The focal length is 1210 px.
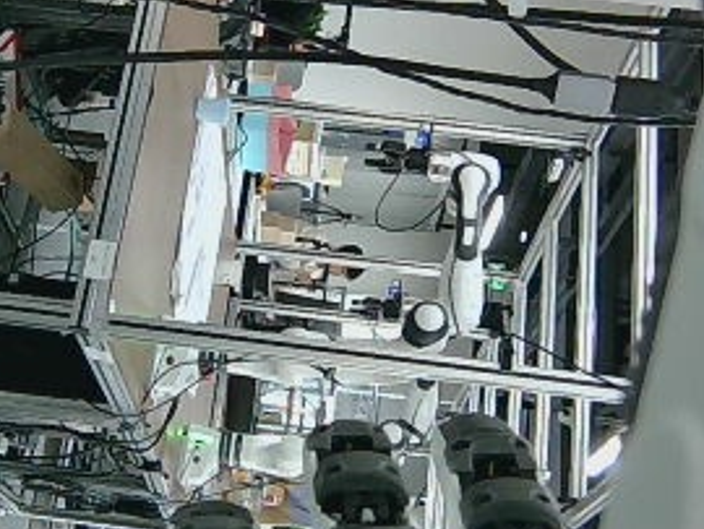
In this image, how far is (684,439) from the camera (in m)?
0.11

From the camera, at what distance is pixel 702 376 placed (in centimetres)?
11.9

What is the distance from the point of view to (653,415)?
10.6 centimetres

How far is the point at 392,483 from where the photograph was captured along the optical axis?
0.901 feet

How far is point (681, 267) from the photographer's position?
127mm

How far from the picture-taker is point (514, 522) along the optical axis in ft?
0.85

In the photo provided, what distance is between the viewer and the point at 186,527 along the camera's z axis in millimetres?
263
